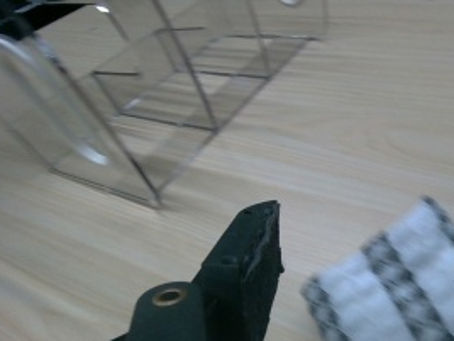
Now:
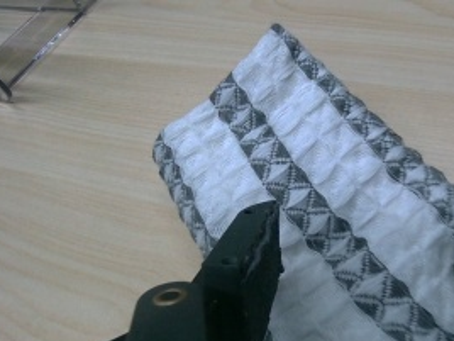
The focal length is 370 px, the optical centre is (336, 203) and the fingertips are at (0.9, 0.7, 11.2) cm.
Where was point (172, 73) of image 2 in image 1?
[298, 200]
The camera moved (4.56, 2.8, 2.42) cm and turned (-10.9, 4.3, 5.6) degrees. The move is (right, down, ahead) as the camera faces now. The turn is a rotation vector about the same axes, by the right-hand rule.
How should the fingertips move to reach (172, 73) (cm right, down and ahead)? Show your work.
In image 1: (298, 200)
Lens distortion: small
Without the rotation = (298, 200) rotated by (10.9, -4.3, -5.6) degrees = (265, 134)
Disparity in x = 265 - 172 = 93 px
Pixels from centre = 265 - 336 = -71 px
Depth = (focal length * move right - pixels from centre * move ahead) / disparity = (370 * 4.56 - (-71) * 2.42) / 93 = (1687.2 - (-171.82)) / 93 = 1859.02 / 93 = 20.0 cm
Right of the camera ≈ -9.0 cm
Down from the camera ≈ -7.1 cm
Offset = (right, down, depth) - fingertips = (-9.0, -7.1, 20.0) - (0.9, 0.7, 11.2) = (-9.9, -7.8, 8.8) cm
If I closed now, would that point be between the fingertips? no
